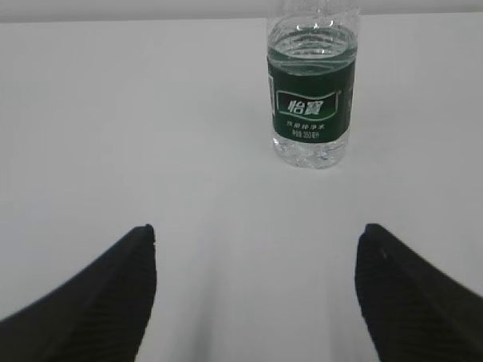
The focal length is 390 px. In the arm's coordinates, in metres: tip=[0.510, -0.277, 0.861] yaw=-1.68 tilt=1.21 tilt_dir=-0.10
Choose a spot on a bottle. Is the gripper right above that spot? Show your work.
Bottle: pixel (313, 98)
Spot straight below the gripper: (258, 357)
Offset right in the picture ≈ 0.040 m
Offset up in the picture ≈ 0.138 m
Picture right, in the arm's axes = (cos(yaw), sin(yaw)) = (cos(-1.68), sin(-1.68)) = (-0.109, -0.994)
Picture up, in the arm's axes = (-sin(yaw), cos(yaw)) = (0.994, -0.109)
Move = offset right · picture right + offset up · picture up = 0.040 · (-0.109, -0.994) + 0.138 · (0.994, -0.109) = (0.133, -0.055) m
Goal = tip + move = (0.510, -0.277) + (0.133, -0.055) = (0.643, -0.332) m
Distance to move = √(0.133² + (-0.055)²) = 0.144 m
Lined up (within 0.02 m)? 0.144 ≥ 0.02, so no
